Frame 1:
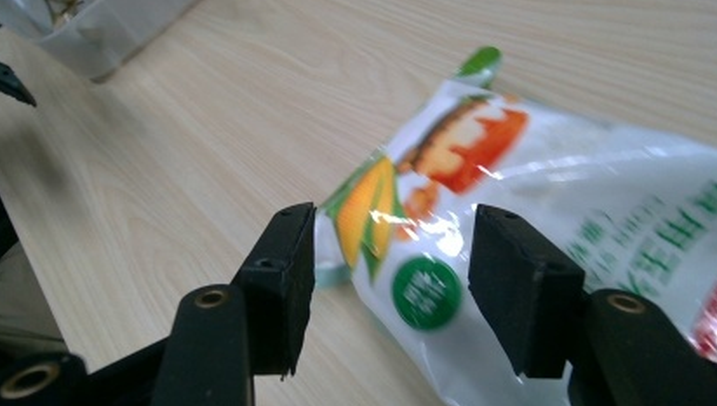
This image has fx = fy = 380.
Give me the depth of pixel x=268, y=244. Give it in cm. 8.0 centimeters
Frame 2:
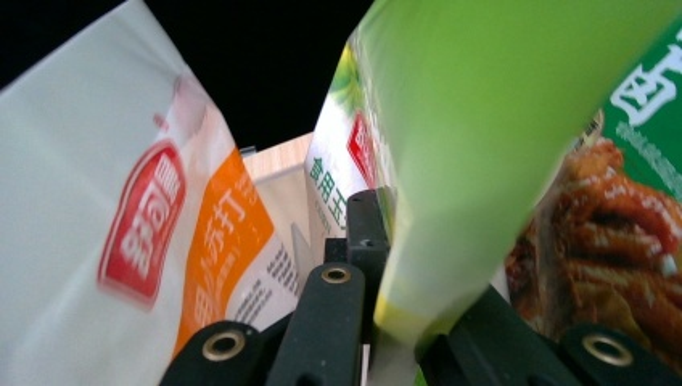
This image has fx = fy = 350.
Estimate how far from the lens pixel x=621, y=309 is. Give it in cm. 11.4 centimeters
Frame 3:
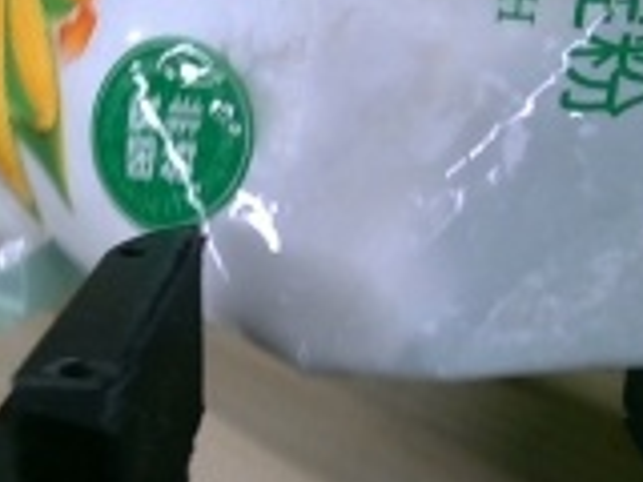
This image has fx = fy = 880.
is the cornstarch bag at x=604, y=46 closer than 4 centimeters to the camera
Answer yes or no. No
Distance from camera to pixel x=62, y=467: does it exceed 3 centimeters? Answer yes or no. Yes
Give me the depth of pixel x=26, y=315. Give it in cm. 14.5 centimeters
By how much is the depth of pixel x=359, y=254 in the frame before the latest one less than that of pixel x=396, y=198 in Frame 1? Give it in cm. 6.7 centimeters
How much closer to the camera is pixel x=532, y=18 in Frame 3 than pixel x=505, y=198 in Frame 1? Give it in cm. 5.0 centimeters
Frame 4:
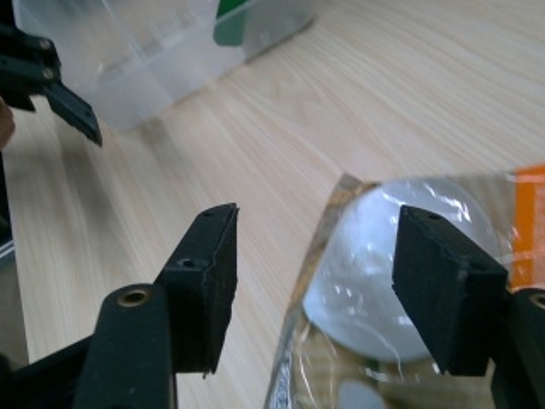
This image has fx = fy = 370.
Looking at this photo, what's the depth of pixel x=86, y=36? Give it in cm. 37.4 centimeters
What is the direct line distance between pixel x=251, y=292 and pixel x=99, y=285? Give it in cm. 10.9 centimeters
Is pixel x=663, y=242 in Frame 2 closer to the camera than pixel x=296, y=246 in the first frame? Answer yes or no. No
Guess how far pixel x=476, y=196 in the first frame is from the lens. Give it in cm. 13.3 centimeters
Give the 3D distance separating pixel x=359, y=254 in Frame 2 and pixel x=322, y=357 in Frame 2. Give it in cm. 3.0 centimeters
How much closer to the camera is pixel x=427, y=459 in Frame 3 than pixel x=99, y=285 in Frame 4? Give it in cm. 12.3 centimeters
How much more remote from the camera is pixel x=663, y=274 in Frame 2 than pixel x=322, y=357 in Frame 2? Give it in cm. 5.5 centimeters
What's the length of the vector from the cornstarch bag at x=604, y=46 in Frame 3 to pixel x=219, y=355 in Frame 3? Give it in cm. 9.1 centimeters
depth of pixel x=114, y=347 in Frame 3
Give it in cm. 7.5 centimeters
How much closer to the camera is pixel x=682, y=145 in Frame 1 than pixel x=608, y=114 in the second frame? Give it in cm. 2.8 centimeters
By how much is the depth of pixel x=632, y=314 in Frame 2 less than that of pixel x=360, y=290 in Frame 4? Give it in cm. 4.9 centimeters
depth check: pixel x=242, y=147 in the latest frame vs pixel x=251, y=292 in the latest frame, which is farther Pixel x=242, y=147 in the latest frame
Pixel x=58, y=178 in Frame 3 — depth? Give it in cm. 12.3 centimeters
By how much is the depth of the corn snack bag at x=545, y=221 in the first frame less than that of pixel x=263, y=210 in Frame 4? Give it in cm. 11.9 centimeters
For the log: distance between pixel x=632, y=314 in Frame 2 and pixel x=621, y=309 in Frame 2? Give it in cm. 0.4 centimeters
